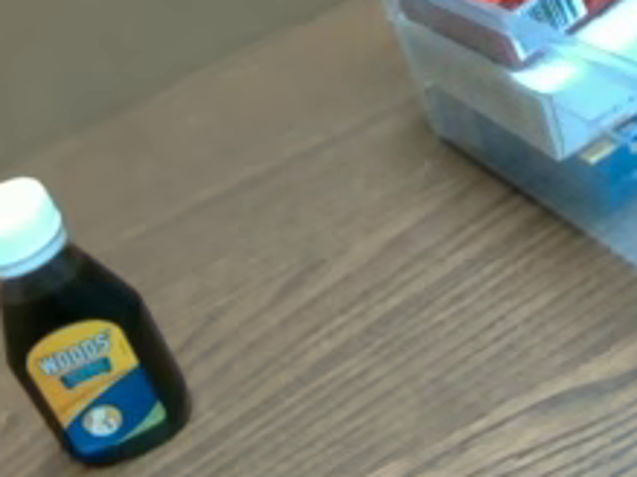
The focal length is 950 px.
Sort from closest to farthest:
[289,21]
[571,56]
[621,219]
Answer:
[571,56], [621,219], [289,21]

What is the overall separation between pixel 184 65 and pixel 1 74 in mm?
118

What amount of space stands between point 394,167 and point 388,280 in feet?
0.27

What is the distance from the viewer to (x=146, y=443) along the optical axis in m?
0.35

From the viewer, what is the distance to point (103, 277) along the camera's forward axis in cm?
32.8

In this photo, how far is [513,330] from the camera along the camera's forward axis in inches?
13.67

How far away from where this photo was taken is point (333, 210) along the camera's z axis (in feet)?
1.45

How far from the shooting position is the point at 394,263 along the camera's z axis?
1.305ft

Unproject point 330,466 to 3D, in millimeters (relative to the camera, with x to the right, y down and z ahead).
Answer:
(3, 75, 326)

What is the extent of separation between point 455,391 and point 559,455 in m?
0.04

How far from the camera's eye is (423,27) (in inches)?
15.49

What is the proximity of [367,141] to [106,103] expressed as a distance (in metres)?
0.21

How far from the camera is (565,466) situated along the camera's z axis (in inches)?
11.70

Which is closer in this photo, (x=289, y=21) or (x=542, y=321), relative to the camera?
(x=542, y=321)

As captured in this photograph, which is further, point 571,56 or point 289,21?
point 289,21

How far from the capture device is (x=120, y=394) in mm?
337

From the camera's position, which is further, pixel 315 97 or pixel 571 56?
pixel 315 97

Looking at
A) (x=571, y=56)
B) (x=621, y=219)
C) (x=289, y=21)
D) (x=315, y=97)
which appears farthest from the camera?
(x=289, y=21)

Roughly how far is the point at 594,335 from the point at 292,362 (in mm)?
111

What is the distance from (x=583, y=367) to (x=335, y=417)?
3.35 inches

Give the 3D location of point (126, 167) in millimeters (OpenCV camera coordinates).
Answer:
(-113, -42, 545)

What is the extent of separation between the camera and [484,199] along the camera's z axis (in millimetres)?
412

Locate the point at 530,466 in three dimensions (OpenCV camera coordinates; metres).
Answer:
(0.063, 0.068, 0.301)
